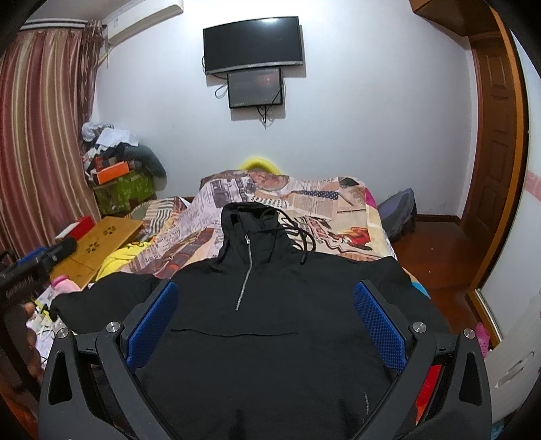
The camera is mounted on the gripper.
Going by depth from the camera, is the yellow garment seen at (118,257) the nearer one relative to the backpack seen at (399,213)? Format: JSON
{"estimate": true}
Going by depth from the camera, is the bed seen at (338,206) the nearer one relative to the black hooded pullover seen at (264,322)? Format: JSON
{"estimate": false}
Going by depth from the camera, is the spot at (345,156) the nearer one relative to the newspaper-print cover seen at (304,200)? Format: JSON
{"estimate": false}
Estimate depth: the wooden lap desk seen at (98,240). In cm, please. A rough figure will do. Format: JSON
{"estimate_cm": 73}
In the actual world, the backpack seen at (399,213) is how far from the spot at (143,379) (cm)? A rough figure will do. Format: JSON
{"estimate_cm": 165}
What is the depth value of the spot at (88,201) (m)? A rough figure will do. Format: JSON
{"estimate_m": 1.32}
